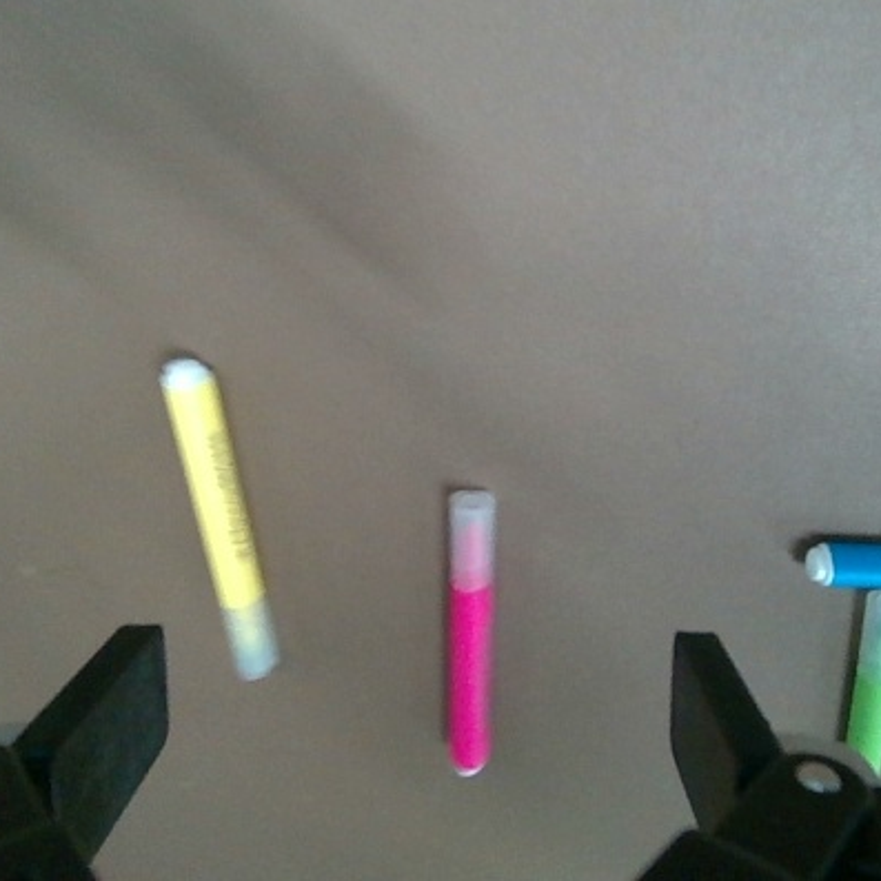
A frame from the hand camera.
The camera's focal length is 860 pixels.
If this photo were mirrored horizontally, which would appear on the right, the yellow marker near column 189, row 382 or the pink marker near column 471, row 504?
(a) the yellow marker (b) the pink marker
(a)
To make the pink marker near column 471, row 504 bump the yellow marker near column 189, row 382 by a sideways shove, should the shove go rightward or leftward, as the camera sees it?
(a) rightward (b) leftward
(b)
